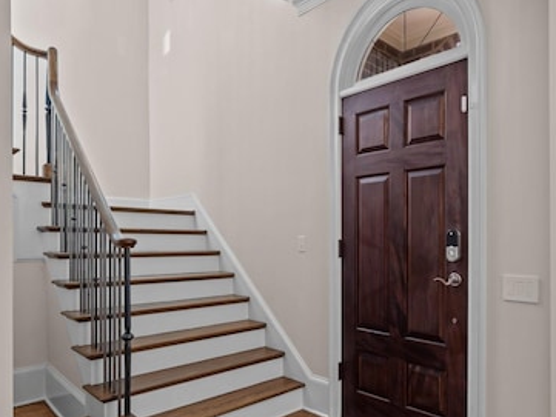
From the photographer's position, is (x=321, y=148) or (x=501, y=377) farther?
(x=321, y=148)

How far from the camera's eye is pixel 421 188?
2.43 m

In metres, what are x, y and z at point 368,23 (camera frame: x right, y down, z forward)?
(0.57, -1.11, 2.84)

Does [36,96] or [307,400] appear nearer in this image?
[307,400]

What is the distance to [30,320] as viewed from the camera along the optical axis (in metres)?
3.75

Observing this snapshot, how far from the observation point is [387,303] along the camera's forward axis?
258 cm

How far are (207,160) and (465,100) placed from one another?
2.66 meters

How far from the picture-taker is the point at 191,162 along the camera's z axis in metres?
4.67

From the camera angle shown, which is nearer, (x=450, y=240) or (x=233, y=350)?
(x=450, y=240)

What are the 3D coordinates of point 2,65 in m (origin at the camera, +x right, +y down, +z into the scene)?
(-1.15, -0.60, 2.30)

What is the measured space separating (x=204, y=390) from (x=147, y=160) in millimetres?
3193

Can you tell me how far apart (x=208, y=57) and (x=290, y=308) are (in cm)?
243

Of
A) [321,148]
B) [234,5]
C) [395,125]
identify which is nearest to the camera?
[395,125]

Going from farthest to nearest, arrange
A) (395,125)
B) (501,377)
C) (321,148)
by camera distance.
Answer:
(321,148), (395,125), (501,377)

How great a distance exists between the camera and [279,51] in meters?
3.54

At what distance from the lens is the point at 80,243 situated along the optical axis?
3210 mm

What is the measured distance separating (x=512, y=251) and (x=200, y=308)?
7.38 feet

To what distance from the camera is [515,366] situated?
1929mm

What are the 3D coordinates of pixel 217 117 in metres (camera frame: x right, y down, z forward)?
(-0.48, -0.77, 4.23)

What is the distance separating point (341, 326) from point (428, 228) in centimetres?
94

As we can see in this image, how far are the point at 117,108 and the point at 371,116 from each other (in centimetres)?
340

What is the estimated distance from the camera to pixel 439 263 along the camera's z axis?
230cm

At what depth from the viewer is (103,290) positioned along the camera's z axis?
9.13 ft
